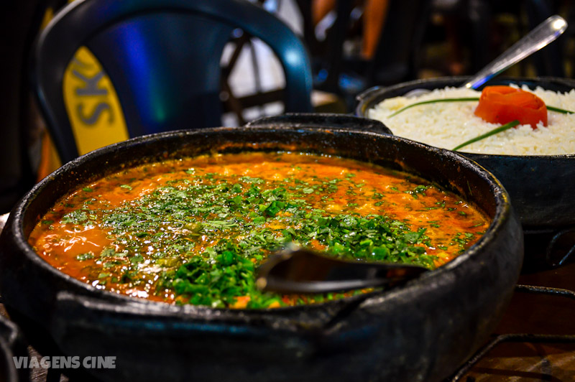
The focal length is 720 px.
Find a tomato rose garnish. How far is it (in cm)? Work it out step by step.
Pixel: (511, 106)
Edges: (479, 101), (546, 112)
Size in the image = √((546 - 479)² + (112 - 101)²) = 68 px
Real size ≈ 5.4 cm
Distance = focal length × real size / size in the image = 720 × 5.4 / 68 = 57.2 cm
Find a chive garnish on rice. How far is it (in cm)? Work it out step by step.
Pixel: (488, 134)
Edges: (453, 149), (518, 121)
Size in the image = √((518 - 453)² + (149 - 121)²) = 71 px
Real size ≈ 5.5 cm
Distance = focal length × real size / size in the image = 720 × 5.5 / 71 = 55.8 cm
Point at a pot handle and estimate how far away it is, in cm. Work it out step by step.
Pixel: (321, 121)
Edges: (248, 123), (390, 130)
Size in the image = √((390 - 248)² + (130 - 123)²) = 142 px
Real size ≈ 10.0 cm
Distance = focal length × real size / size in the image = 720 × 10.0 / 142 = 50.7 cm
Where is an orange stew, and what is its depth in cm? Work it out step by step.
Pixel: (244, 224)
Edges: (32, 238), (481, 213)
Size in the image = √((481 - 32)² + (238 - 213)²) = 450 px
Real size ≈ 26.4 cm
Distance = focal length × real size / size in the image = 720 × 26.4 / 450 = 42.2 cm
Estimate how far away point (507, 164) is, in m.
0.45
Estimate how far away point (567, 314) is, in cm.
43.4
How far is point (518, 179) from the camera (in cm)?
45.3
